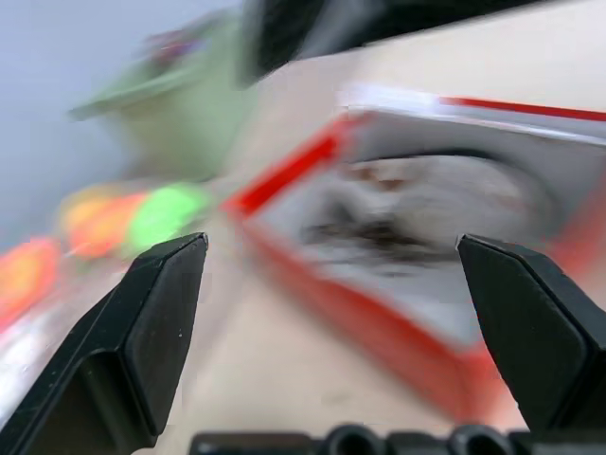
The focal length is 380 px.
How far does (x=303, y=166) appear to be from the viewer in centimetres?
31.1

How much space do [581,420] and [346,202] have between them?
0.808 ft

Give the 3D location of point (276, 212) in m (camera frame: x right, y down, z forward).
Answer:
(-0.022, -0.013, 0.305)

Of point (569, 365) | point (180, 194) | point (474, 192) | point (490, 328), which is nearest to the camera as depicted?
point (569, 365)

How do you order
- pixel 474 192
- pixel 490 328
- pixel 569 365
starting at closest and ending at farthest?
pixel 569 365
pixel 490 328
pixel 474 192

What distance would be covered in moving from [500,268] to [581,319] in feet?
0.073

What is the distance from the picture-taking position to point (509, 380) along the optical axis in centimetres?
7.8

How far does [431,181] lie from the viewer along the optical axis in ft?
0.860

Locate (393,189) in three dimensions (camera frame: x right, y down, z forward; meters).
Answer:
(0.066, -0.030, 0.276)

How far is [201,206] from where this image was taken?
0.420 meters

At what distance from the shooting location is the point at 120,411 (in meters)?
0.062

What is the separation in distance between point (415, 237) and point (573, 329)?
20.5 cm

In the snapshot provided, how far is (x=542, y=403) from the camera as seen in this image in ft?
0.225

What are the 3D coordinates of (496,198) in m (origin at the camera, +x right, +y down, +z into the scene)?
(0.124, -0.020, 0.239)

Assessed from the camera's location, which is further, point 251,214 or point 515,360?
point 251,214

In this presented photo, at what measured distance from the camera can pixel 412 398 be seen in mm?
201

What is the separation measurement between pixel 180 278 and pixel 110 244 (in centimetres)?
39.3

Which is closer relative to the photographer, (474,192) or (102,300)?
(102,300)

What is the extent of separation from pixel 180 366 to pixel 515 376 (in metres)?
0.070

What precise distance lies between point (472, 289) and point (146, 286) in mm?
79

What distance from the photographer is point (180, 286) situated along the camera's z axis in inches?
3.17

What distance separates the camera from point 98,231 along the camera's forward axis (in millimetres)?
434

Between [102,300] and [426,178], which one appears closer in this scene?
[102,300]
